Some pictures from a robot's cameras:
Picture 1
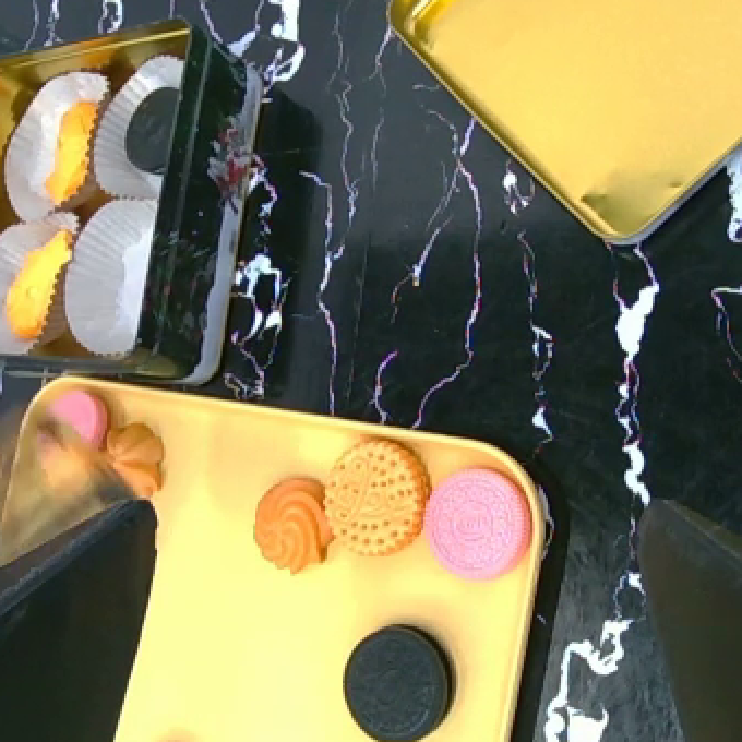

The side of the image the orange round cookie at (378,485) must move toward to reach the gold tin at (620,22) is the right.
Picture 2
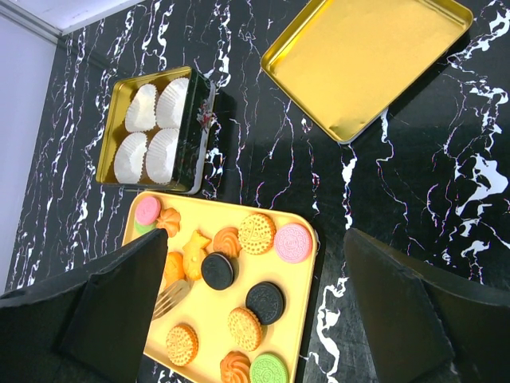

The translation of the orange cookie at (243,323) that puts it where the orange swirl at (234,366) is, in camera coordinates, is 1.0 centimeters to the left, 5.2 centimeters down and 0.6 centimeters forward.
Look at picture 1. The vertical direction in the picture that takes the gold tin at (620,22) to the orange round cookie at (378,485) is down.
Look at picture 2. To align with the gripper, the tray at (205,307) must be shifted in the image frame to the right.
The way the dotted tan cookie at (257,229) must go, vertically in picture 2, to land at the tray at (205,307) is down.
